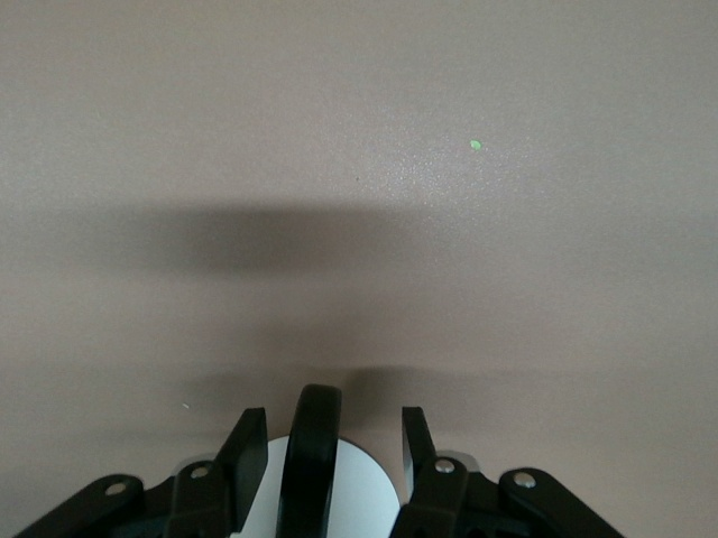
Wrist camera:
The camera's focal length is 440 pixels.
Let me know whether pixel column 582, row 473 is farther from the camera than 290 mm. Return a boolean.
False
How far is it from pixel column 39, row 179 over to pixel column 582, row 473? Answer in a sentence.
Pixel column 582, row 473 lies at a distance from pixel column 39, row 179 of about 291 mm.
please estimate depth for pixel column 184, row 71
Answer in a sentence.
The estimated depth of pixel column 184, row 71 from the camera is 185 mm.
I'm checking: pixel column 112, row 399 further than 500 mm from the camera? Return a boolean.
False
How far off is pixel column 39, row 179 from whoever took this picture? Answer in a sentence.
The range from the camera to pixel column 39, row 179 is 192 mm.
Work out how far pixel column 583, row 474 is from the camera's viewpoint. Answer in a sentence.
Pixel column 583, row 474 appears at a camera distance of 213 mm.
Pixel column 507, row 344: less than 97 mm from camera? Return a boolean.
False
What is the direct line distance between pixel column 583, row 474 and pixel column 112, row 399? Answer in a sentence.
The direct distance between pixel column 583, row 474 and pixel column 112, row 399 works out to 233 mm.
